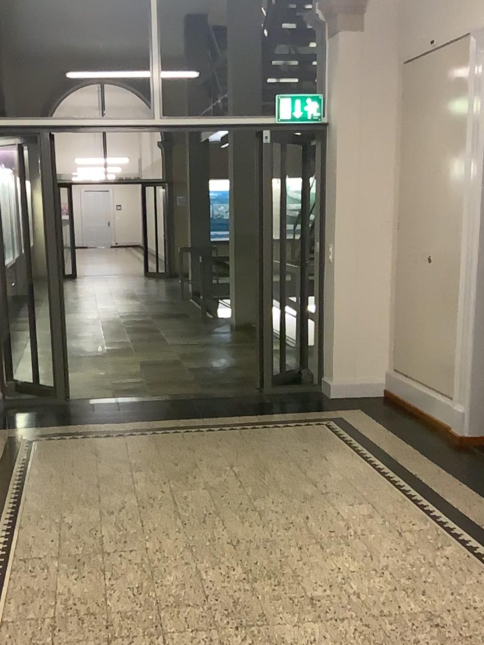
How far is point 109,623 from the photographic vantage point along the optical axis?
3.12 metres

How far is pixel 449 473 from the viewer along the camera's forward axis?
16.3 ft

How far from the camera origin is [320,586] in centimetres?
345

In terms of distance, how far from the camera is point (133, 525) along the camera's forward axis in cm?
411

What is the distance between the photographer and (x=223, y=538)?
13.0 ft

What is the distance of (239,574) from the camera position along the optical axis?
3567mm

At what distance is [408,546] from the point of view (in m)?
3.88
